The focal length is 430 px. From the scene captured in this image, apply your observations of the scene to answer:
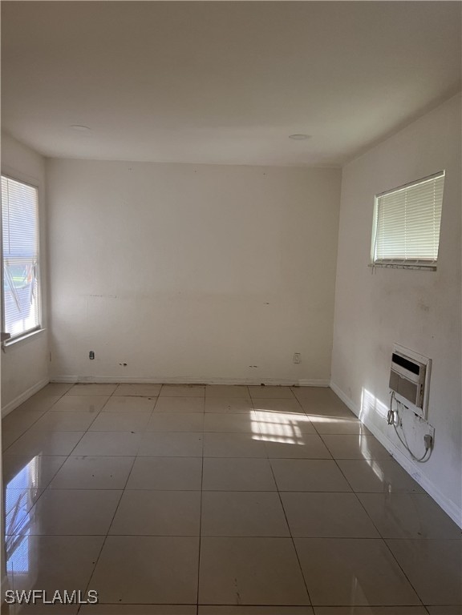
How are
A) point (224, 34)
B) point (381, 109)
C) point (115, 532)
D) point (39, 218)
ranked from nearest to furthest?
1. point (224, 34)
2. point (115, 532)
3. point (381, 109)
4. point (39, 218)

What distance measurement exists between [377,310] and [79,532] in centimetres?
274

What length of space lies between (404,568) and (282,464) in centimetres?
112

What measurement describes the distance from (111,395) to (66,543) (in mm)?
2325

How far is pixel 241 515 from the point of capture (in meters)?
2.48

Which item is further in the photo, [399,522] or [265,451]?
[265,451]

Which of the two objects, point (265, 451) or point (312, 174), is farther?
point (312, 174)

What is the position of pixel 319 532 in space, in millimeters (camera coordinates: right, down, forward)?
(491, 1245, 2354)

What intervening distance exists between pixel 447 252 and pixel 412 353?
2.51ft

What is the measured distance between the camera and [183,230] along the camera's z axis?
473 centimetres

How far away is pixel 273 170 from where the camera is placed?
470 cm

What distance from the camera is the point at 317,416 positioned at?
406cm

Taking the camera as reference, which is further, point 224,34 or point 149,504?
point 149,504

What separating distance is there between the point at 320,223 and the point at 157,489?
10.8ft

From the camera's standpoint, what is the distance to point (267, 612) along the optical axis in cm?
183

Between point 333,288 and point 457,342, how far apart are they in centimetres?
242

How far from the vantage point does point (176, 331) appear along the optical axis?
4.87 meters

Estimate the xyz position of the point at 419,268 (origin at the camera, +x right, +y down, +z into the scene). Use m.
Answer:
(1.30, -0.27, 2.93)

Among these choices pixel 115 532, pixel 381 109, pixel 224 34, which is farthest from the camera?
pixel 381 109

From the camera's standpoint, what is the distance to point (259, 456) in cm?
323

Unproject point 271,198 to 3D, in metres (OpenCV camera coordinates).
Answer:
(0.45, -1.22, 4.72)

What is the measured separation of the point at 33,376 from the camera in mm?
4422

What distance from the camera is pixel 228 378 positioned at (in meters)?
4.95
